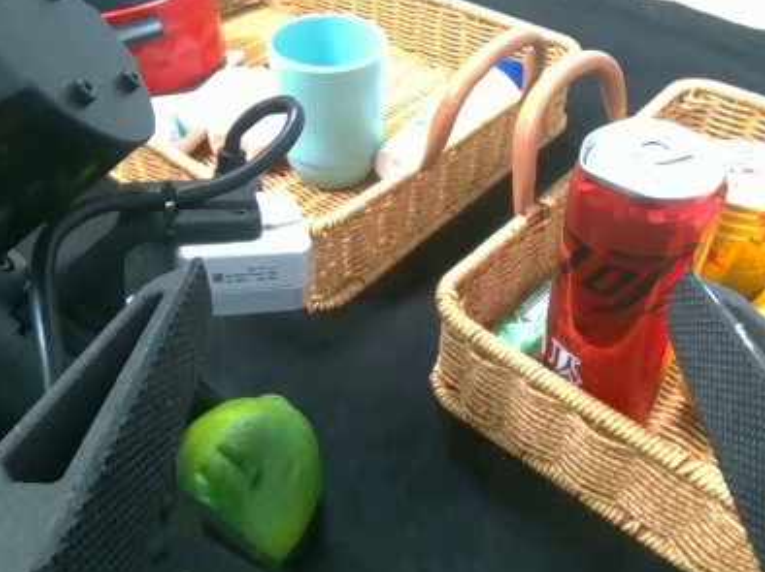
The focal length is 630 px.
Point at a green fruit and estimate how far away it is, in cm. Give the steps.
Pixel: (247, 456)
Endpoints: (200, 418), (313, 507)
Span in pixels = √((313 − 200)² + (507 − 418)²) = 144 px
Actual span ≈ 6.1 cm
Depth = focal length × actual span / span in pixels = 630 × 6.1 / 144 = 26.7 cm
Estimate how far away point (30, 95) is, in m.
0.145
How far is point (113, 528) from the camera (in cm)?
8.4
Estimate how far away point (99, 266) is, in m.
0.197
